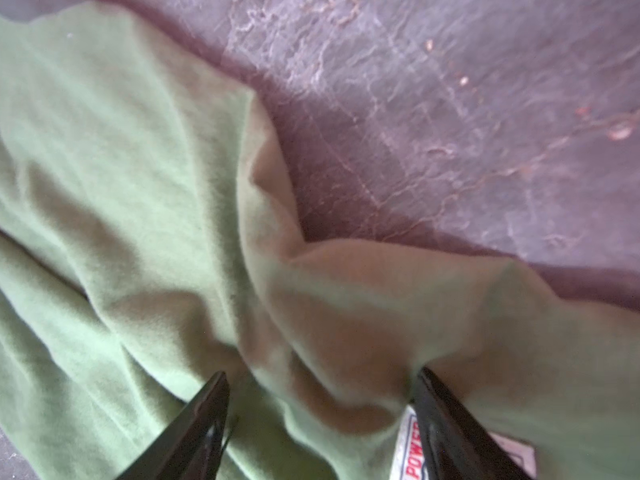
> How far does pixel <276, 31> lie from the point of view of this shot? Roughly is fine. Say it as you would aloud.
nine centimetres
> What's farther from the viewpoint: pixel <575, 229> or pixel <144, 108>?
pixel <144, 108>
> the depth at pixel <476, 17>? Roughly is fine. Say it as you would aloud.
seven centimetres
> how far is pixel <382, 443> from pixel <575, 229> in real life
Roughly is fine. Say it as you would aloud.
nine centimetres
